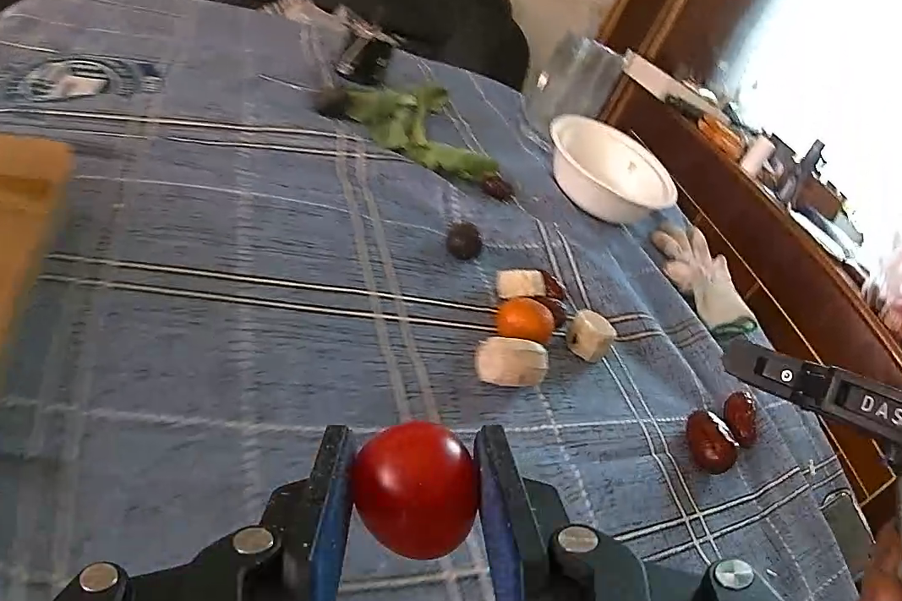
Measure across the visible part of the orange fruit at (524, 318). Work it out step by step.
True size: about 3.4 cm
Endpoints: (496, 313), (553, 324)
Size in the image = sqrt((553 - 496)^2 + (324 - 313)^2) = 58 px
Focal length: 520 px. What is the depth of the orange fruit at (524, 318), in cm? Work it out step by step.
Depth = focal length * true size / size in the image = 520 * 3.4 / 58 = 30.5 cm
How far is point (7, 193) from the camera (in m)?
0.214
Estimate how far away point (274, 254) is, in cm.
27.8
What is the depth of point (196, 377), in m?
0.204
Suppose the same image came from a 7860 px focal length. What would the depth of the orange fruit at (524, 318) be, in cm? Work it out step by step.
Depth = focal length * true size / size in the image = 7860 * 3.4 / 58 = 460.8 cm
